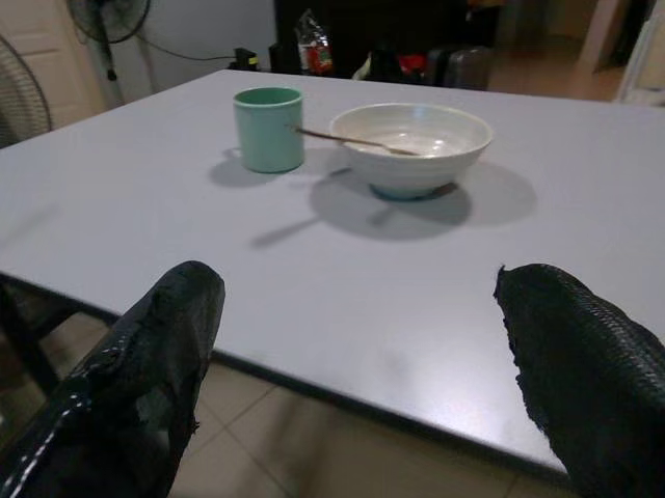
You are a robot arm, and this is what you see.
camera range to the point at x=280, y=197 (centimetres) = 43
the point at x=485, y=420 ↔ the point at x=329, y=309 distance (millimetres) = 119
